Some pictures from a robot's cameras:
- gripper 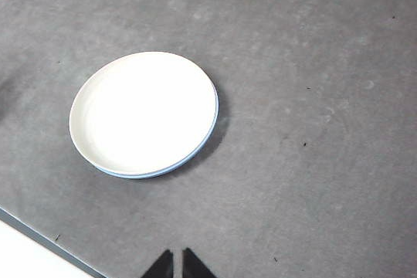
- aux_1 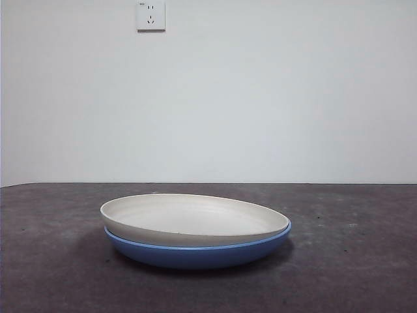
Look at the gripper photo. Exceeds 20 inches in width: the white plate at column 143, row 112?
Nope
